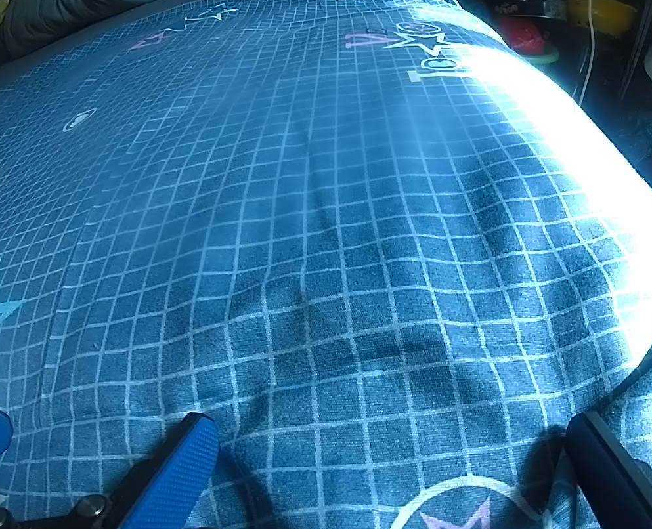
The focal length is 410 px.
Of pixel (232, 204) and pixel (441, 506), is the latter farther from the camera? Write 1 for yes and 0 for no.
0

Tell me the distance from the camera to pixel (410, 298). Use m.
Approximately 0.11 meters.

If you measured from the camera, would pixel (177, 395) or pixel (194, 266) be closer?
Pixel (177, 395).

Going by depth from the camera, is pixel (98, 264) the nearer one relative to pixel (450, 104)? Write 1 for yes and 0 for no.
1

